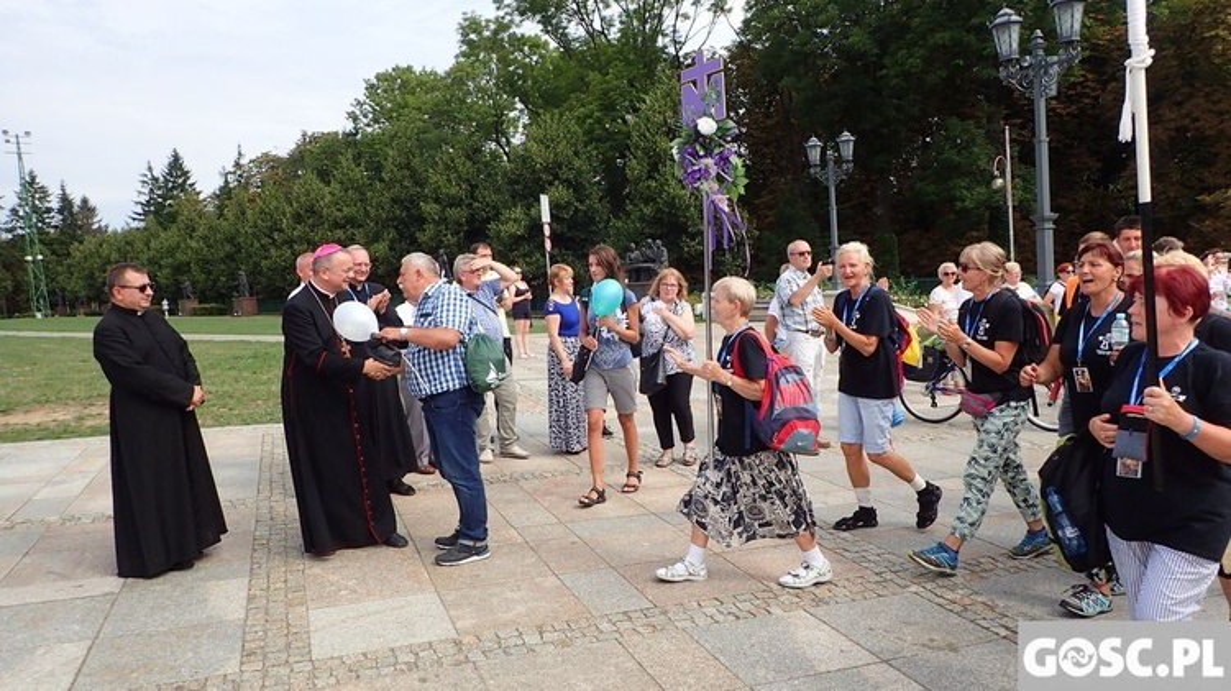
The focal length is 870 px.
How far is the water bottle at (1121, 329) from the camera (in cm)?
390.2
